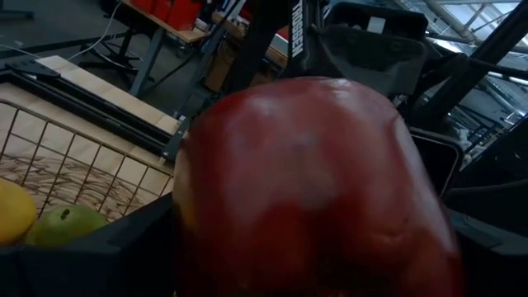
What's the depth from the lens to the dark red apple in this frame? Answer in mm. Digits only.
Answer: 60
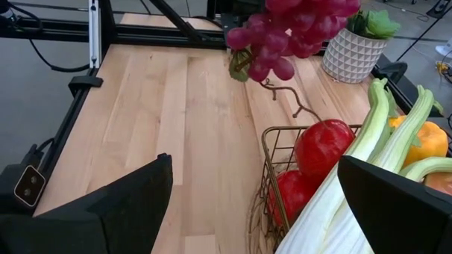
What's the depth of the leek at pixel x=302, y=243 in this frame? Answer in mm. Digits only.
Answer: 163
